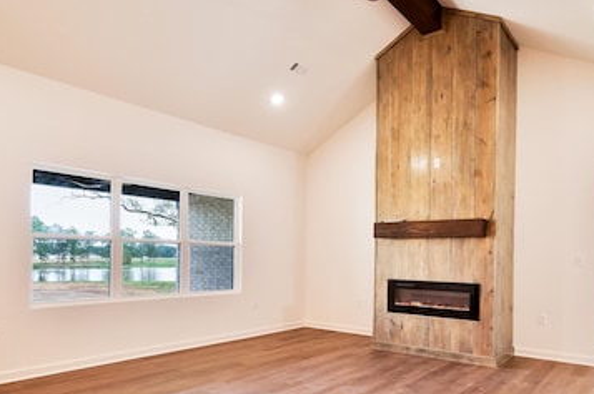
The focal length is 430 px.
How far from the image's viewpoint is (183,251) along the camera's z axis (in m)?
5.51

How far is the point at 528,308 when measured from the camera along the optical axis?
459 cm

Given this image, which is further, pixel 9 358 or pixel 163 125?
pixel 163 125

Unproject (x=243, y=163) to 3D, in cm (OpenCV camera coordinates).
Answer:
(-71, -42, 626)

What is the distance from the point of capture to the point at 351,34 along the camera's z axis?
5.02 meters

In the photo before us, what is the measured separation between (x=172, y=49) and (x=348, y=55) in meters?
2.01

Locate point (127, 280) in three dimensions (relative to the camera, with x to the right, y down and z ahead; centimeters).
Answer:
(-188, 98, 494)

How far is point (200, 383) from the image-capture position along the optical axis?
12.4 feet

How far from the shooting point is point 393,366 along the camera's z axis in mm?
4199

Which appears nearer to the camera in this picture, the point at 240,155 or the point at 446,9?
the point at 446,9

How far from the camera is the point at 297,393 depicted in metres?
3.42

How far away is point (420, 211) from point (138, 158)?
3253 mm

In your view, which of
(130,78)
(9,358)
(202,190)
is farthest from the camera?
(202,190)

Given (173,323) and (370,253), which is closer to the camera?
(173,323)

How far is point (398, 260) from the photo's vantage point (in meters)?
5.01

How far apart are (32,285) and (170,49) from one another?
102 inches

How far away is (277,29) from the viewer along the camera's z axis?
464cm

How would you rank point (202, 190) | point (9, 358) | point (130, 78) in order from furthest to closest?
point (202, 190), point (130, 78), point (9, 358)

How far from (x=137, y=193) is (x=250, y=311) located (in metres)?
2.22

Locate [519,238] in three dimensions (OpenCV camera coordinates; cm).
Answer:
(265, 50, 478)

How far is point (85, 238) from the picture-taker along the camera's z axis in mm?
4672

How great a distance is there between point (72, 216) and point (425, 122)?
392 centimetres

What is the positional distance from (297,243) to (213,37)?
3394 mm
